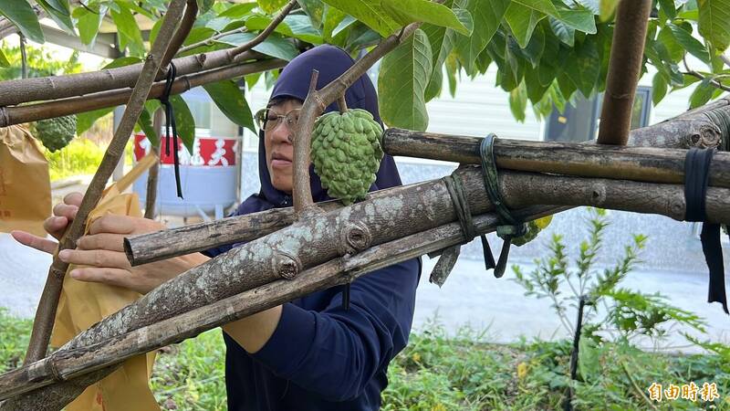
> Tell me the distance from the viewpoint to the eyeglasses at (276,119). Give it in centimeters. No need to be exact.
Approx. 211 centimeters
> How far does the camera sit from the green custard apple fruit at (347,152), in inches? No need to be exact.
Approx. 51 inches
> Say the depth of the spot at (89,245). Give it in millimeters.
Approx. 1451 millimeters
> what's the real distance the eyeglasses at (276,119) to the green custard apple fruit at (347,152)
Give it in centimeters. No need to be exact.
Approx. 84 centimeters
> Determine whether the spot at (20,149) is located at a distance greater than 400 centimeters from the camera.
No
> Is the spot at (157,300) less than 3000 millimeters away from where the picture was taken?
Yes
